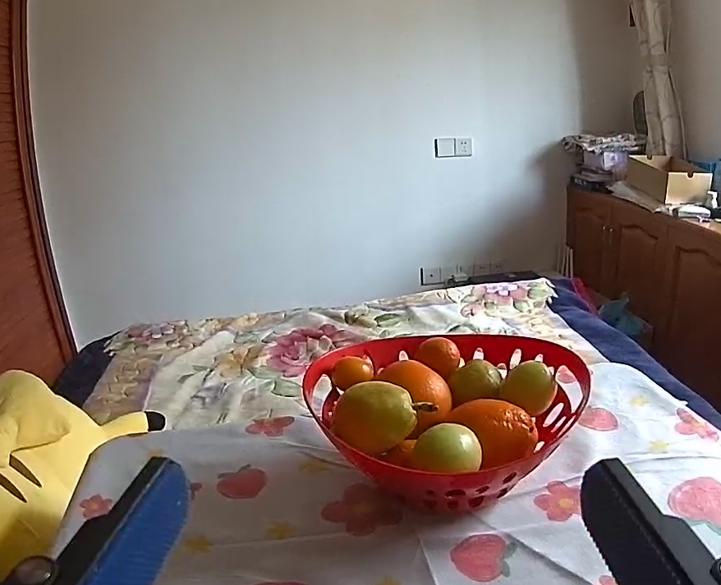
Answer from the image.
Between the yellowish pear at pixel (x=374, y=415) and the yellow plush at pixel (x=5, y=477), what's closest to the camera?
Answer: the yellowish pear
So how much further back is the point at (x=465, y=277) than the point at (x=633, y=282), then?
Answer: about 54 centimeters
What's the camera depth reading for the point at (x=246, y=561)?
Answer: about 35 centimeters
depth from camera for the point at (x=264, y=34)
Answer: about 192 centimeters
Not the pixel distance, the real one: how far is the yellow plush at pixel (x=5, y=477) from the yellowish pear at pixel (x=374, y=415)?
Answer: about 54 centimeters
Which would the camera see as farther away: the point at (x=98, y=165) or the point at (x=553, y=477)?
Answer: the point at (x=98, y=165)
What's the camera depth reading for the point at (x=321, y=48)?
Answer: about 198 centimeters
